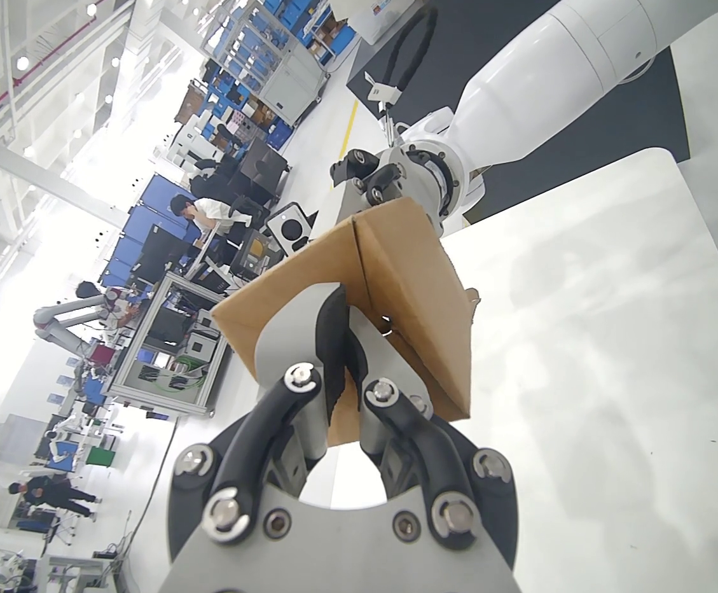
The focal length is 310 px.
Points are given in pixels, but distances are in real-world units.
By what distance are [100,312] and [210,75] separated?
241.30 inches

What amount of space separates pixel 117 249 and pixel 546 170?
812.6 centimetres

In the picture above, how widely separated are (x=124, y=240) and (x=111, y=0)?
4.926 meters

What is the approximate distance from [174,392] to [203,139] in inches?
137.91

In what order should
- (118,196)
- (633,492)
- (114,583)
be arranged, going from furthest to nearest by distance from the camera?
(118,196), (114,583), (633,492)

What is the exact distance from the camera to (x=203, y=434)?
108.06 inches

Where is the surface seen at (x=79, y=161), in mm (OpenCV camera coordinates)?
(-6104, -2968, 6079)

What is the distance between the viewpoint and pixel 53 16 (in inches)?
181.05

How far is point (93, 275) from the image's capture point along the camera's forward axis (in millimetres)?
6391

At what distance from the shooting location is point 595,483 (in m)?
0.321

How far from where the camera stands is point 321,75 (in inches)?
222.70

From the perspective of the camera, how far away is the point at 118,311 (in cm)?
304.5

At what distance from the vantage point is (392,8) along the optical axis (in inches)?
33.40

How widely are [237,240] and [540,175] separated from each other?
2.847m

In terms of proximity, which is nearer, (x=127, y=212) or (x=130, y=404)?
(x=130, y=404)

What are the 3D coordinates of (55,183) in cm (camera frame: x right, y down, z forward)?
(-602.6, -227.1, 543.7)

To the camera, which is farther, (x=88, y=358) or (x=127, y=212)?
(x=127, y=212)

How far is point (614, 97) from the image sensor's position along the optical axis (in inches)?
34.38

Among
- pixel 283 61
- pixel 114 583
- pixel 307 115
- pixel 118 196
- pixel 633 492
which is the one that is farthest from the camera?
pixel 118 196

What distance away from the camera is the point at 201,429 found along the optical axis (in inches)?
110.93

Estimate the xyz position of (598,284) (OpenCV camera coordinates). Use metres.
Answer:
(0.320, -0.016, 0.412)

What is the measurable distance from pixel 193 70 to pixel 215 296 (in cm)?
703.2

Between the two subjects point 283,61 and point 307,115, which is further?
point 307,115
